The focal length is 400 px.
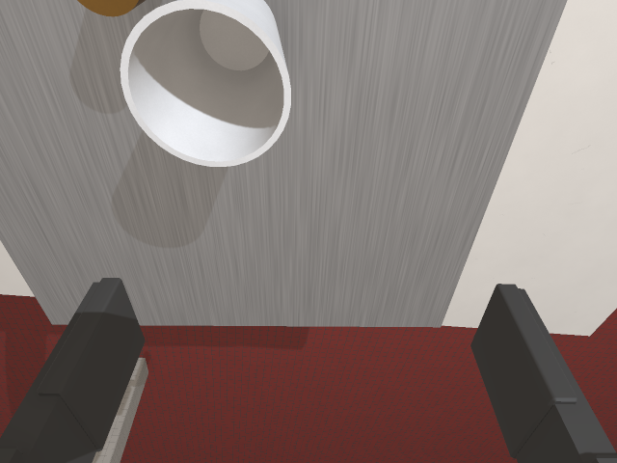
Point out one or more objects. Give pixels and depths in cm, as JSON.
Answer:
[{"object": "cup", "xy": [208, 79], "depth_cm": 23.4}]

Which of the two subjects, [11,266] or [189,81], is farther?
[11,266]

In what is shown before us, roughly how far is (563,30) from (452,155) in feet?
0.32

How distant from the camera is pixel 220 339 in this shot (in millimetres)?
1623

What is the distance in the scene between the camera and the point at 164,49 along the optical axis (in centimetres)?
19.3

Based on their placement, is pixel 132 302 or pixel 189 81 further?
pixel 132 302

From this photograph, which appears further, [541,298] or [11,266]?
[541,298]

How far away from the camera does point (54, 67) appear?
0.26m

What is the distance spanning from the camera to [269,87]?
215mm

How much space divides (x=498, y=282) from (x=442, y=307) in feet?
0.19

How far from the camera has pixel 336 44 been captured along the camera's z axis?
24.9 centimetres

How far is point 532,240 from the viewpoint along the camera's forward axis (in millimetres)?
355

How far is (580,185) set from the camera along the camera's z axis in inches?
12.54

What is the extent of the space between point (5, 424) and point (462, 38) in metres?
2.70

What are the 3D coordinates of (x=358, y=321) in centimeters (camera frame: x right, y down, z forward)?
(5.2, 9.5, 42.5)

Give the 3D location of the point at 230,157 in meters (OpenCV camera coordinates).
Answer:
(-0.036, -0.035, 0.190)

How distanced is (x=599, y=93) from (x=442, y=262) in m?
0.17

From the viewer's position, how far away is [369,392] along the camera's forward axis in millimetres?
1907
